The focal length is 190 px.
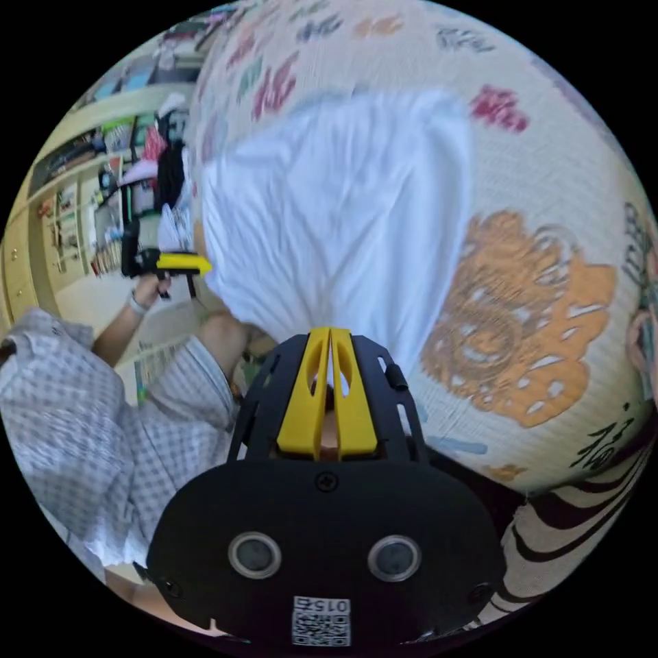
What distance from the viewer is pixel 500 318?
0.102 m

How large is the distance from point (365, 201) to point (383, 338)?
0.119 metres

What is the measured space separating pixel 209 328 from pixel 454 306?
487mm

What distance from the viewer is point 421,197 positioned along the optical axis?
4.09 inches

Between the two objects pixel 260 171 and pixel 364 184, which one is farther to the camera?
pixel 260 171

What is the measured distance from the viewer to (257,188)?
198mm

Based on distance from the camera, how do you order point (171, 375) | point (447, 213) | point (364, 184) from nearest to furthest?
1. point (447, 213)
2. point (364, 184)
3. point (171, 375)

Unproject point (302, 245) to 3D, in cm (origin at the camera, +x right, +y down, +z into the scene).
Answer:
(-2.9, -9.4, 19.1)

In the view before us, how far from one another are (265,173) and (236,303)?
245 millimetres

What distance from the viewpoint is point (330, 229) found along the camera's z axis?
0.162 meters

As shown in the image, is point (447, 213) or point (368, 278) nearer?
point (447, 213)

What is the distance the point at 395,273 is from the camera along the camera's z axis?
0.141 meters

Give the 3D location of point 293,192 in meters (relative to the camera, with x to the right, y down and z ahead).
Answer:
(-0.039, -0.148, 0.169)

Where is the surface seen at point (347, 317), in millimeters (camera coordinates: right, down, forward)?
(17, -15, 190)

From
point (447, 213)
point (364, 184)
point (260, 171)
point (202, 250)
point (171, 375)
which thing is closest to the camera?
point (447, 213)

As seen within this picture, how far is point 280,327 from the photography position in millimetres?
279

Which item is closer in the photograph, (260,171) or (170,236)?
(260,171)

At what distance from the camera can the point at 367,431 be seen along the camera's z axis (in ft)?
0.205

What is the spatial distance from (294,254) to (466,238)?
17.0 centimetres

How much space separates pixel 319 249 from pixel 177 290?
9.086 feet

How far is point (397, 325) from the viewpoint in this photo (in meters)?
0.156

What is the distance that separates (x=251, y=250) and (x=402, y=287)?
225 mm

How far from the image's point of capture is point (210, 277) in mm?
395
